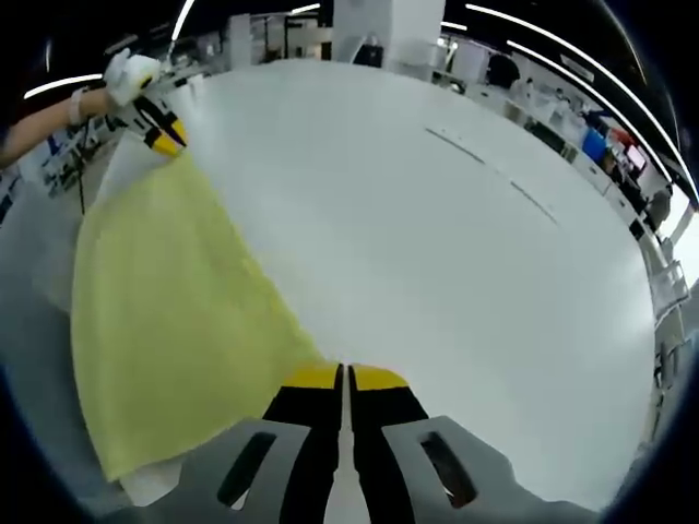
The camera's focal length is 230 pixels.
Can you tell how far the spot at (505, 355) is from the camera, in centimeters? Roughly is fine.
13 cm
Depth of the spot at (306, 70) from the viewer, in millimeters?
743 mm
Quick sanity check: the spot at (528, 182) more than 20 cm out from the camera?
yes
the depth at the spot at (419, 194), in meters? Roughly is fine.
0.22 m
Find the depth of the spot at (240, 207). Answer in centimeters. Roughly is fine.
20 cm
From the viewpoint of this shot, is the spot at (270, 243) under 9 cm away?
no
